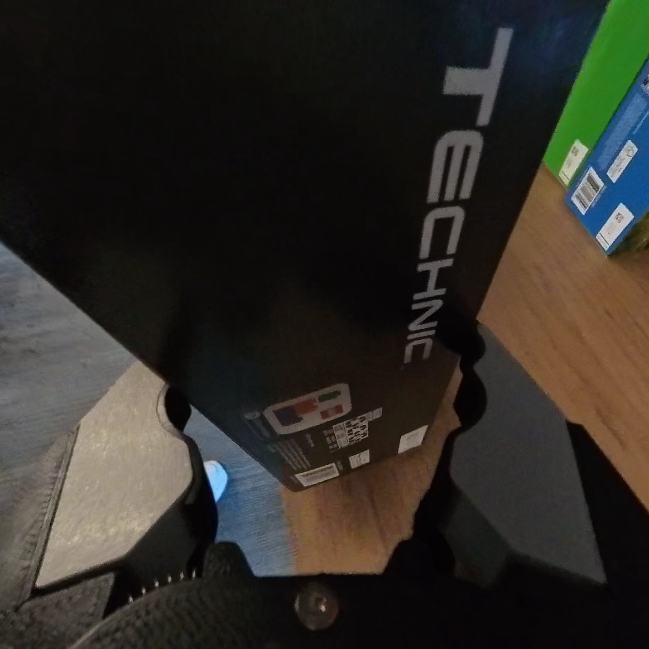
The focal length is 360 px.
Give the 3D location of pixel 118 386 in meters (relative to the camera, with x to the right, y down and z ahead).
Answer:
(-0.055, 0.017, 0.096)

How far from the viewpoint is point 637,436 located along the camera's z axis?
0.779 feet

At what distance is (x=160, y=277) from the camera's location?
6.8cm

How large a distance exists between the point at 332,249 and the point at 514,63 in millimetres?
40

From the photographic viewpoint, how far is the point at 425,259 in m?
0.088

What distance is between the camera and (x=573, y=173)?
13.78 inches

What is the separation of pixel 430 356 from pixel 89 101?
0.109 meters

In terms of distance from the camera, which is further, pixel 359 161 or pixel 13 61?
pixel 359 161

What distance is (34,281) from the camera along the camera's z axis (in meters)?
1.335

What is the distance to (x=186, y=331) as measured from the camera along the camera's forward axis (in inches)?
3.16

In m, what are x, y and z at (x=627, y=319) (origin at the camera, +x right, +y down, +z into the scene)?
(0.234, -0.003, 0.284)

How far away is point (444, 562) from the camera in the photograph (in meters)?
0.191

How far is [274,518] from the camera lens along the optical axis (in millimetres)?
824

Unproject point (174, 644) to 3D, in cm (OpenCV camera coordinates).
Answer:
(-1.9, 4.1, 4.3)

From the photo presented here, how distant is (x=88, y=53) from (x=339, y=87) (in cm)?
3.0

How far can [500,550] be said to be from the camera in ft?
0.191

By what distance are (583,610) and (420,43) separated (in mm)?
83

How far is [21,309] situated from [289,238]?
1585mm

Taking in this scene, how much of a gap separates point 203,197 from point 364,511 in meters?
0.226
